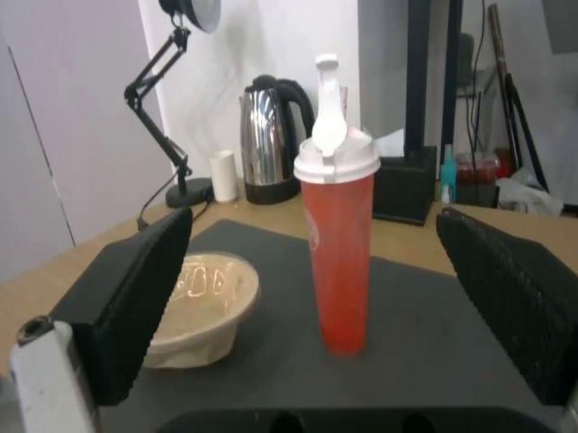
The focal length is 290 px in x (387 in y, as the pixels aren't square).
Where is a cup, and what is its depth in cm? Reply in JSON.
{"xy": [221, 163], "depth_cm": 76.9}
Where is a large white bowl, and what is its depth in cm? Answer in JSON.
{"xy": [215, 290], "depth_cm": 41.2}
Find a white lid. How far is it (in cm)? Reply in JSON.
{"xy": [340, 155], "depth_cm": 26.5}
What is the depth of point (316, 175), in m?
0.27
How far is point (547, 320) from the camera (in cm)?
7.3
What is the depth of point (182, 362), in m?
0.34
